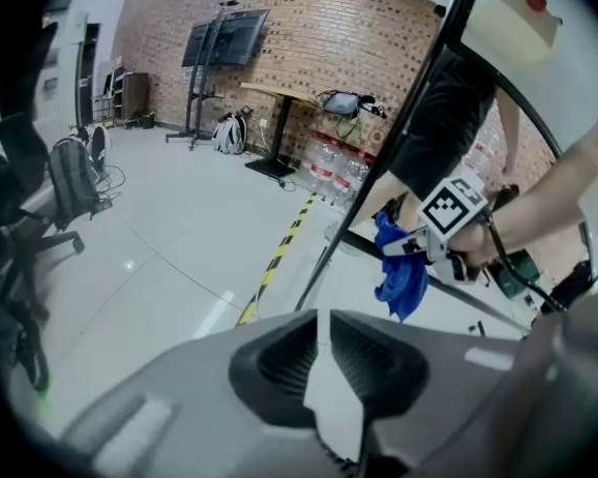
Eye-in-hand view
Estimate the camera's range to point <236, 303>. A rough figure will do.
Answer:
The depth is 53 cm.
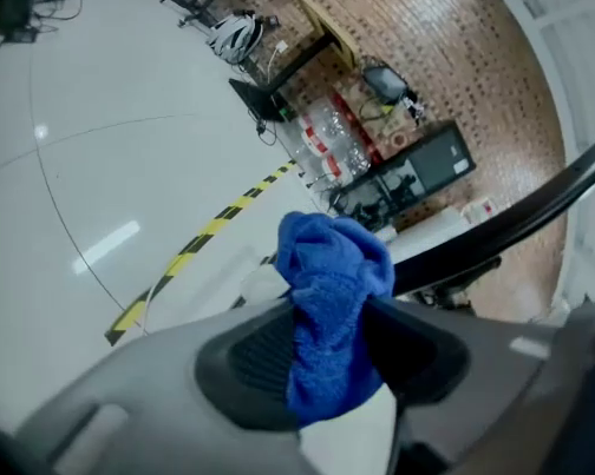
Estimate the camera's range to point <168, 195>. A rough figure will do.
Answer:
The depth is 46 cm.
